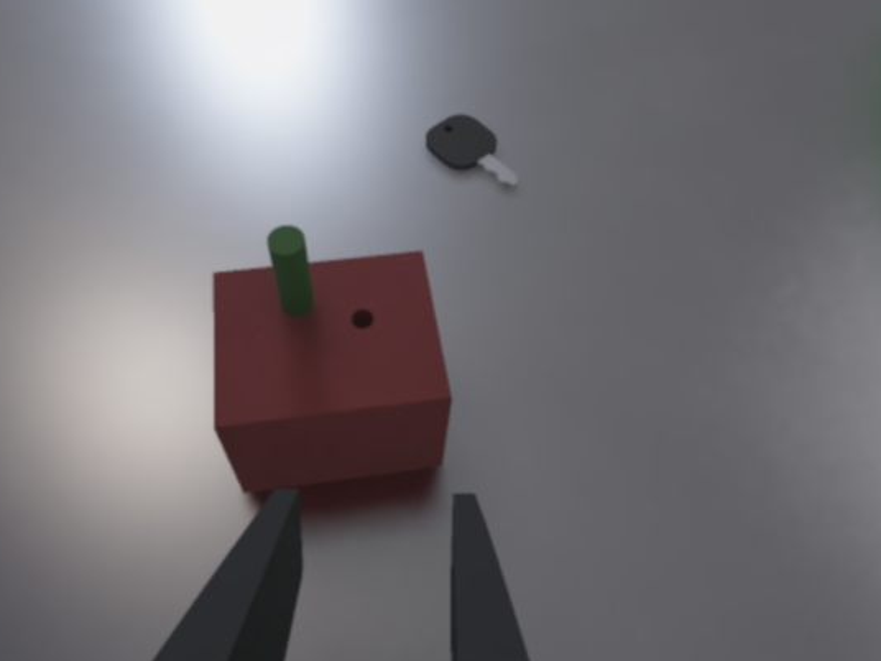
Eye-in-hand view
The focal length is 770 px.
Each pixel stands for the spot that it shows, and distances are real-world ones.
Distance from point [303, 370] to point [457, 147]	0.144 m
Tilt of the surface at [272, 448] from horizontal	90 degrees
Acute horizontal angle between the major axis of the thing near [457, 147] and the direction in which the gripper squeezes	47 degrees
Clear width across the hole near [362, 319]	0.006 m
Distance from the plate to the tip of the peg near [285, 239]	0.029 m
